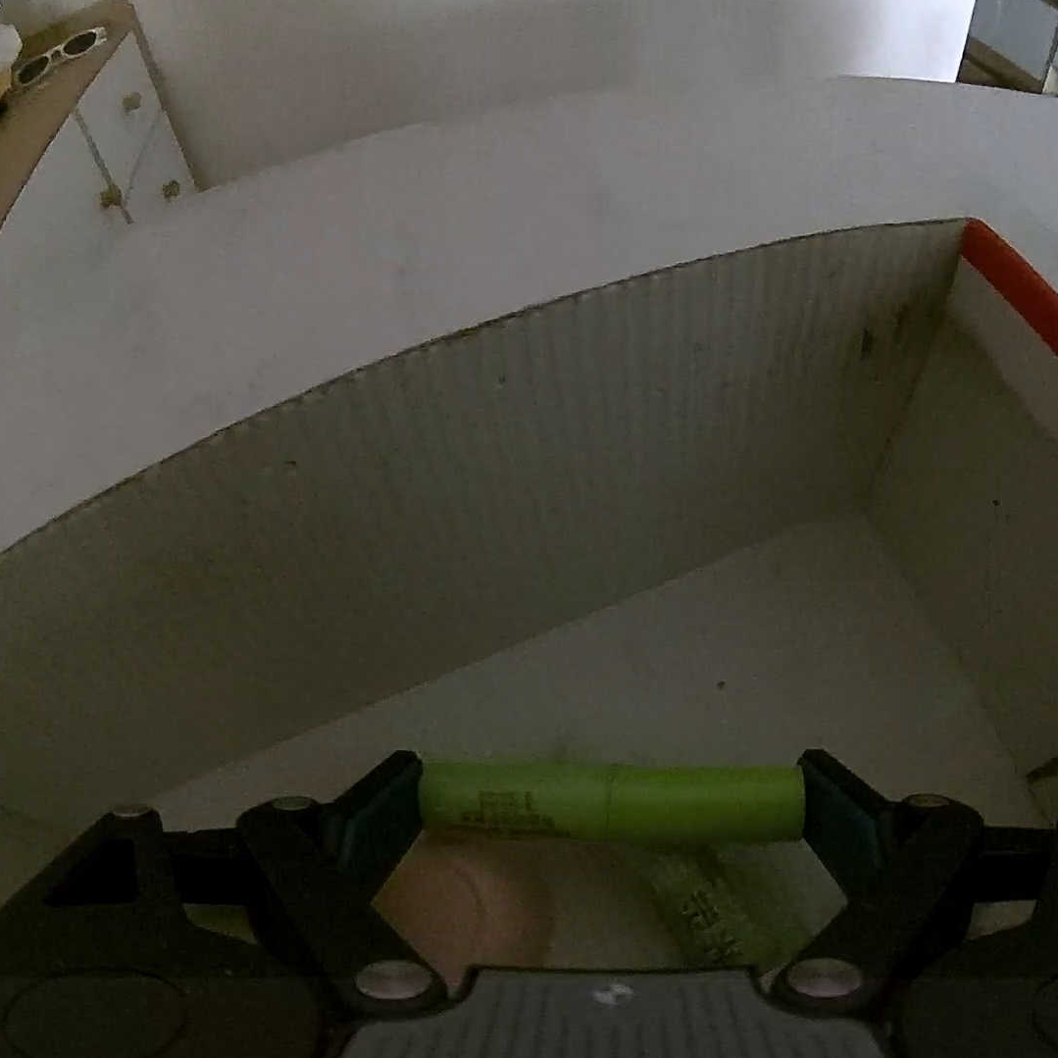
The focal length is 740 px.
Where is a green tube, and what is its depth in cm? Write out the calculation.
Position in the image: (517, 799)
Endpoints: (611, 840), (612, 765)
Apparent size = √((612 - 611)² + (840 - 765)²) = 75 px
Actual size ≈ 1.5 cm
Depth = focal length · actual size / apparent size = 740 · 1.5 / 75 = 14.8 cm
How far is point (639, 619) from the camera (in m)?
0.200
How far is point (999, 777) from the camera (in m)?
0.178
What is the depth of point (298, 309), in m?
0.271
